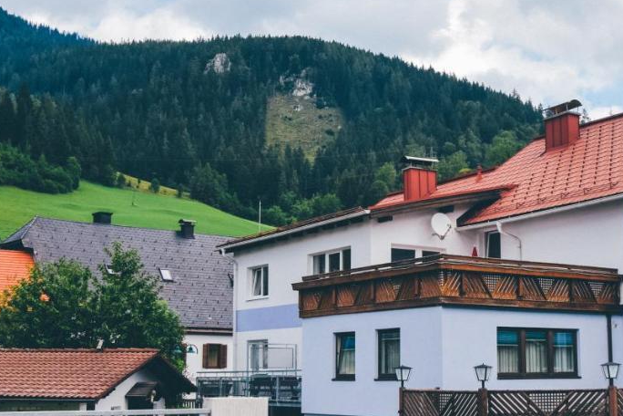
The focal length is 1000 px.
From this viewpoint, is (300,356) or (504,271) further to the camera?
(300,356)

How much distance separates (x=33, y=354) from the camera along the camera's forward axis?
91.0 ft

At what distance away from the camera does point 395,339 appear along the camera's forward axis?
26.6 metres

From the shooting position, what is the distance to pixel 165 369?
28343 millimetres

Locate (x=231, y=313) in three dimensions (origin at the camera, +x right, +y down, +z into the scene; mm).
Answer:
(-4288, 5720, 54995)

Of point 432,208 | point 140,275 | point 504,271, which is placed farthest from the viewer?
point 140,275

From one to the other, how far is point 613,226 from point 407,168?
11.1m

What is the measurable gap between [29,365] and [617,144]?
18.7 m

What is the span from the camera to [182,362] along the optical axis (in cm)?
4028

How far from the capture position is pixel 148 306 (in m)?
36.3

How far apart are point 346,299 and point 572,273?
639 cm

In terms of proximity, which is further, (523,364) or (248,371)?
(248,371)

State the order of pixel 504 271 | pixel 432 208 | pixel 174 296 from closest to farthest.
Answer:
pixel 504 271 < pixel 432 208 < pixel 174 296

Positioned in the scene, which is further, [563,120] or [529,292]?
[563,120]

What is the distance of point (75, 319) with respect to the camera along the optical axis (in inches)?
1392

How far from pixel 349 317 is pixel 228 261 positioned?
104 feet

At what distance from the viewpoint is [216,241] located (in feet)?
202

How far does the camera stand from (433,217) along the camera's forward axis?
31.9 m

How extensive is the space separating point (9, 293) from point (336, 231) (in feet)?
44.3

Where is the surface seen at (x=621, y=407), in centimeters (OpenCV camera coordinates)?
(695, 448, 2190)

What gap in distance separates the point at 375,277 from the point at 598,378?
6873 mm

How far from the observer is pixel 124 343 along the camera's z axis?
3593cm

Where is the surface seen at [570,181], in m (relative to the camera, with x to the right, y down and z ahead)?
(8.15, -0.85, 30.88)
